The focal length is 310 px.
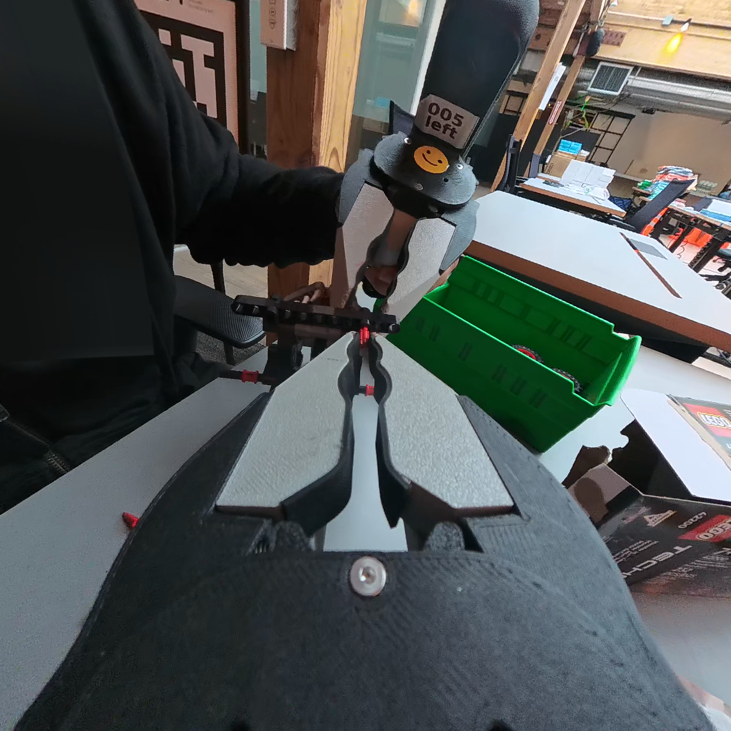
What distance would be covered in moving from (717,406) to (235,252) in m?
0.506

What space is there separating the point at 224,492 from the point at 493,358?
331mm

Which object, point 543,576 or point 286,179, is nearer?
point 543,576

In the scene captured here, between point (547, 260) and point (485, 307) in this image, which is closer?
point (485, 307)

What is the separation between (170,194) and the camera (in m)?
0.307

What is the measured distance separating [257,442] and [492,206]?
4.301 ft

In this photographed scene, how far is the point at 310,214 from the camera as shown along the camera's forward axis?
1.116ft

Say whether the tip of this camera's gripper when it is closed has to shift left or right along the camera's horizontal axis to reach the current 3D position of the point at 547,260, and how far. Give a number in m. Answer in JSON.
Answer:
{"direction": "right", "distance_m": 0.419}

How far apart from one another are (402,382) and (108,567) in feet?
0.810

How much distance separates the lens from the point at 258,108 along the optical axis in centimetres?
242.4

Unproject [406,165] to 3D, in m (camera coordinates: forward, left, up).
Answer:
(0.206, -0.027, 0.135)

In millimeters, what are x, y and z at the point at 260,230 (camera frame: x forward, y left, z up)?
(372, 127, 164)

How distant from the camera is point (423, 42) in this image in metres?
3.607

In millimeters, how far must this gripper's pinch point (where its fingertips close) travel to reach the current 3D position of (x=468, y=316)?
450

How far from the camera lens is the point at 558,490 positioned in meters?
0.068

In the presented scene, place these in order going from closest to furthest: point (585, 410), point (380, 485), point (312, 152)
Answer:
point (380, 485) → point (585, 410) → point (312, 152)

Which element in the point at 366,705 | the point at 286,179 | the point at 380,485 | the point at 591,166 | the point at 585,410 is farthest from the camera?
the point at 591,166

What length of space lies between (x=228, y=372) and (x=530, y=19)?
22.4 centimetres

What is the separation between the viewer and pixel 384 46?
3.491 metres

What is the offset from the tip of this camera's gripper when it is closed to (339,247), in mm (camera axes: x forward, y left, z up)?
(28, 15, 56)

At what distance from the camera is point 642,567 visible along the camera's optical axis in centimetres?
21.8

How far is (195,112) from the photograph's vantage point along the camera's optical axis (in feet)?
1.030

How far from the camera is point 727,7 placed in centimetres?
417.2

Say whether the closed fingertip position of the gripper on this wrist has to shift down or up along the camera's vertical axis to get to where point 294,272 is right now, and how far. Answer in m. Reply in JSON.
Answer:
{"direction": "up", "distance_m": 0.312}

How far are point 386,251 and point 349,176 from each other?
0.055 m

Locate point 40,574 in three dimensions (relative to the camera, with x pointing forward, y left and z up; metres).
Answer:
(0.196, 0.207, -0.133)

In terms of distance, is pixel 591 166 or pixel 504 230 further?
pixel 591 166
